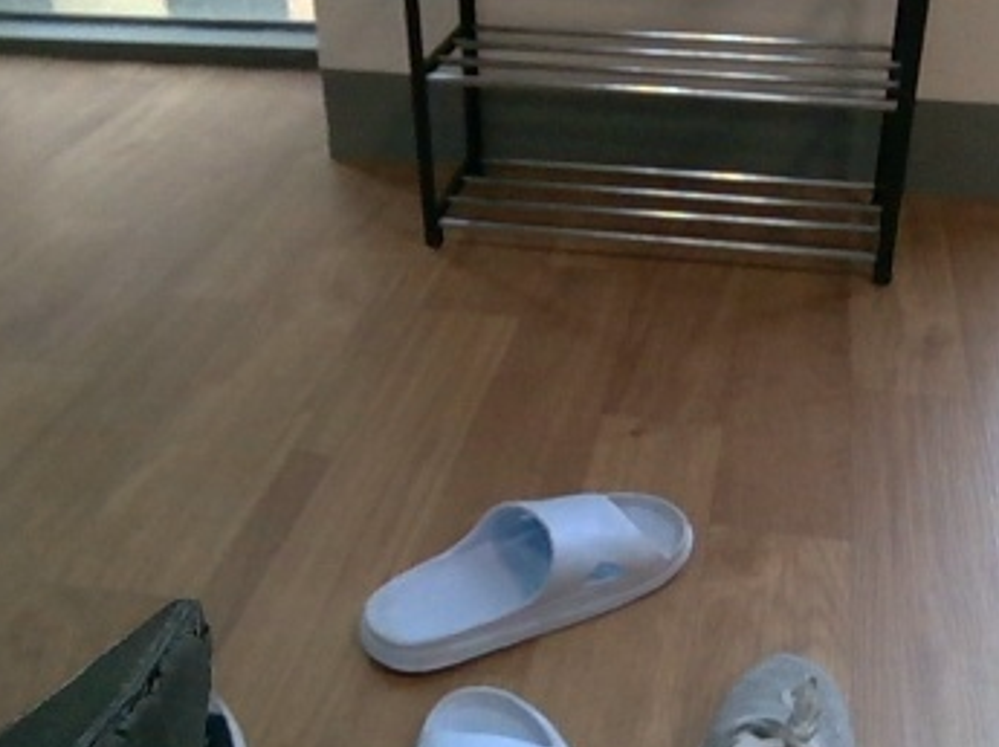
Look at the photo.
1. In the real world, how long is the floor slipper seen at (540,568)? Measure in cm. Round it. Digits only.
24
2. What gripper opening do I need for the floor slipper seen at (540,568)? Measure in cm. Round it. Digits only.
9
3. Tell me how far it is between the floor slipper seen at (540,568) and the rack seen at (719,209). Measure in cm. Round it. Digits only.
70
4. please estimate depth for the floor slipper seen at (540,568)
Measure in cm. Round it. Digits only.
78
5. the depth at the rack? Measure in cm. Round it. Digits only.
137
